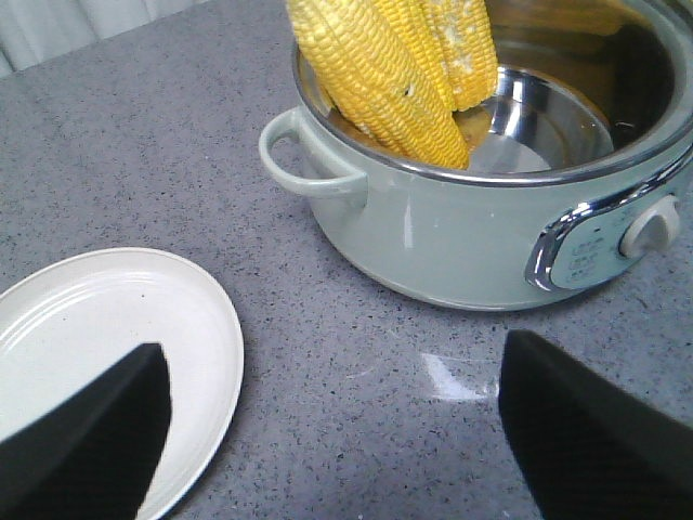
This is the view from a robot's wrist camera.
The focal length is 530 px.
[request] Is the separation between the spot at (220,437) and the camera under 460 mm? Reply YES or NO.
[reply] YES.
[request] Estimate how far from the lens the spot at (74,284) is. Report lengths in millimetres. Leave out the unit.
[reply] 384
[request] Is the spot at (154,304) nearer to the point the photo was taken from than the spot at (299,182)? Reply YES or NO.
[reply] NO.
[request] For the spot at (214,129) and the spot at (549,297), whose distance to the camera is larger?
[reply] spot at (214,129)
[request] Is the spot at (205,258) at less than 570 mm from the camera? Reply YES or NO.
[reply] YES.
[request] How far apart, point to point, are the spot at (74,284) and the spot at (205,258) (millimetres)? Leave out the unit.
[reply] 92
